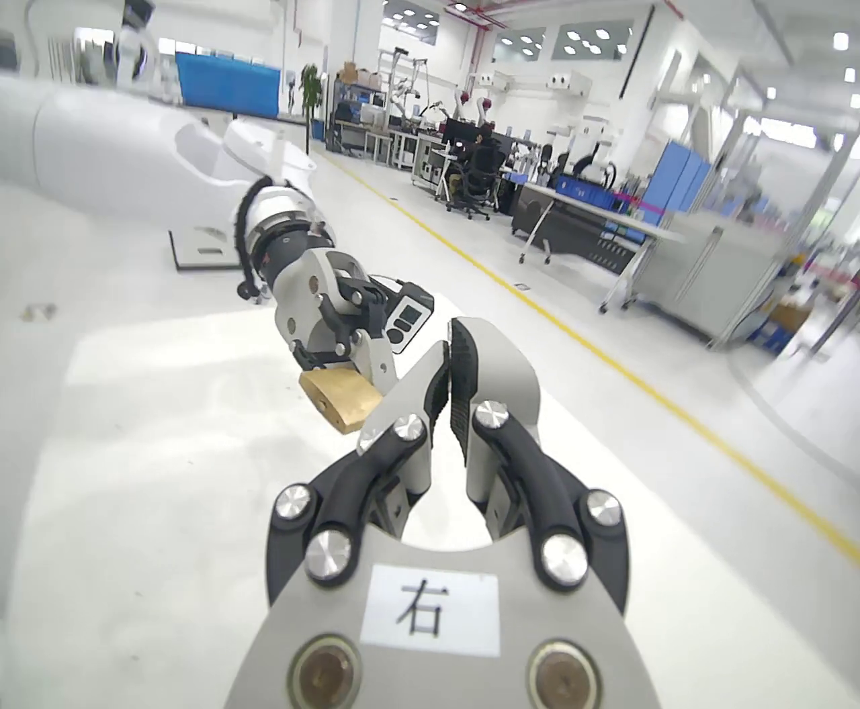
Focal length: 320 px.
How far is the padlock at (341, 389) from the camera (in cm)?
19.0
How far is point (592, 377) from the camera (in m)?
1.987
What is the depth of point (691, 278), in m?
2.762
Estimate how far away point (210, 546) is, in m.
0.254
